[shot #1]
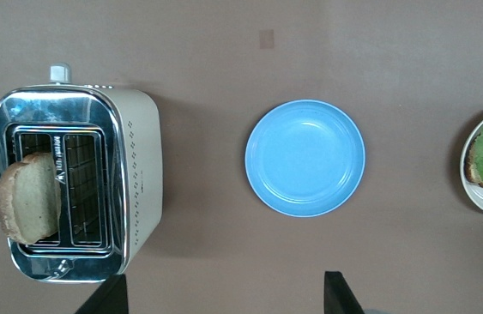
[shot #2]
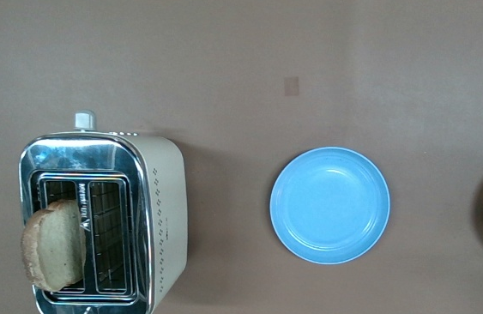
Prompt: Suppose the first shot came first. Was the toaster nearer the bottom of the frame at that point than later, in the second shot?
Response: no

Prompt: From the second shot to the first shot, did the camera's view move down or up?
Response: down

